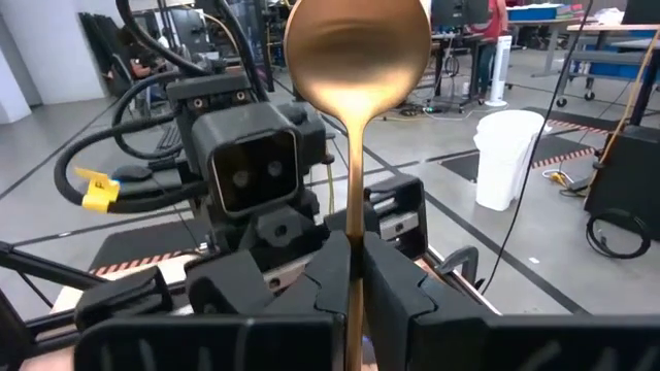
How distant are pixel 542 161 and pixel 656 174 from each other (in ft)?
3.63

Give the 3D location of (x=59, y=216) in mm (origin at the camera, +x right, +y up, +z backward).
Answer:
(-2155, -238, -2673)

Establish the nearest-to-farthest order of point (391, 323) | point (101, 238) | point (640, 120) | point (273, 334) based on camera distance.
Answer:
point (273, 334) → point (391, 323) → point (101, 238) → point (640, 120)

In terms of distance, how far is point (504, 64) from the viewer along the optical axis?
4302 mm

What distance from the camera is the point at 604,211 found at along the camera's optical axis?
78.94 inches

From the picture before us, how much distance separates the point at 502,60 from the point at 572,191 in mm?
2484

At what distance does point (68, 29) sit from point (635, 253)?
23.853 ft

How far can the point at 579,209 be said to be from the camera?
2.28 metres

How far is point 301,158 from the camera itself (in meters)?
0.18

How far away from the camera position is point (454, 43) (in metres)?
4.42

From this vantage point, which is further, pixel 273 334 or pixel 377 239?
pixel 377 239

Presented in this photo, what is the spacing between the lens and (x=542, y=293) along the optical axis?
1.67 meters

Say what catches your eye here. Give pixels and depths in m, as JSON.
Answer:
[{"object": "spoon", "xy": [356, 62], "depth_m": 0.095}]

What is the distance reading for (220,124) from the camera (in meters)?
0.16

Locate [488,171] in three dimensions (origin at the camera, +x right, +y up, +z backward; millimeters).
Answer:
(1102, 108, -2292)

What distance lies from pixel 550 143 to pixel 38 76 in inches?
285.12

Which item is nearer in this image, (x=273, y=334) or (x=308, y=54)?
(x=273, y=334)

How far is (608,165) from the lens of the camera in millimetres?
1968
